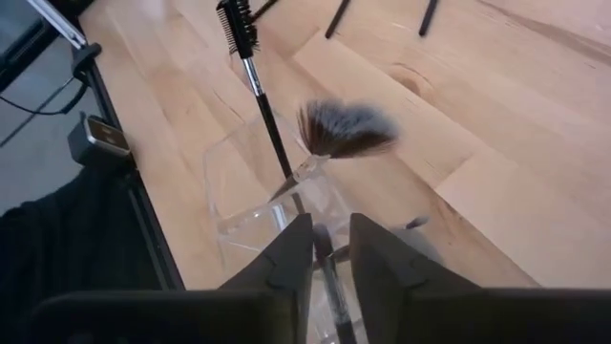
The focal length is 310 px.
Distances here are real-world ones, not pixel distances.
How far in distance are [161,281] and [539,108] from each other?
0.32m

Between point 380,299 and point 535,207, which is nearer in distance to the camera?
point 380,299

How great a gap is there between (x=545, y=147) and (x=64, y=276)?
549 millimetres

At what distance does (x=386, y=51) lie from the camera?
0.866 feet

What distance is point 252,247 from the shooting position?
9.67 inches

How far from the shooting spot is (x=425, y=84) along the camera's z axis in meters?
0.24

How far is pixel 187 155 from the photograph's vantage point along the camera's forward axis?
0.32 m

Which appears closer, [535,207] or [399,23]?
[535,207]

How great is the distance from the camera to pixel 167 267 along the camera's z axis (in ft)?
0.90

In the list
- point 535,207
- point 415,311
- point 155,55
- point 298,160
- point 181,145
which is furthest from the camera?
point 155,55

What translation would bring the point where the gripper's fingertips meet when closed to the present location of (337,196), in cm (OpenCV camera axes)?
(1.5, -0.2, 12.2)

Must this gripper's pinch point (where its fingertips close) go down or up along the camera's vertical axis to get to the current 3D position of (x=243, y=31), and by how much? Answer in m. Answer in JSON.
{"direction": "up", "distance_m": 0.093}

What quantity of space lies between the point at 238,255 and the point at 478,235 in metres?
0.17

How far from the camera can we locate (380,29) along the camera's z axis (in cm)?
27.5

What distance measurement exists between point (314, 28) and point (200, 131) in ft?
0.52

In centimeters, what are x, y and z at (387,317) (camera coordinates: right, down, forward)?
(2.0, 3.5, 7.4)

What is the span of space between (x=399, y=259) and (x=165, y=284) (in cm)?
25.1

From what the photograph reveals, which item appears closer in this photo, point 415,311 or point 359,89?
point 415,311

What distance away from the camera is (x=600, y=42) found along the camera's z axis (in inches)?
7.79

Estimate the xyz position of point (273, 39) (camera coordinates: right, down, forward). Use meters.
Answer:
(-0.031, -0.143, 0.329)

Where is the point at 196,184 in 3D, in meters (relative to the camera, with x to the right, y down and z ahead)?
(-0.102, 0.010, 0.296)

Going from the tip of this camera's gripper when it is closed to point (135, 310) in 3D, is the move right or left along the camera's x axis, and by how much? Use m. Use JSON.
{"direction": "left", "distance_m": 0.030}

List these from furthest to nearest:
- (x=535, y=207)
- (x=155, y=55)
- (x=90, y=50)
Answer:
(x=90, y=50)
(x=155, y=55)
(x=535, y=207)

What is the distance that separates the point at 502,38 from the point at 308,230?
230 millimetres

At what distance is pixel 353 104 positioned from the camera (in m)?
0.26

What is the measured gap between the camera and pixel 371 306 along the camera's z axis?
0.276 feet

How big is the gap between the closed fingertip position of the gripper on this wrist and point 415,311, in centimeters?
5.1
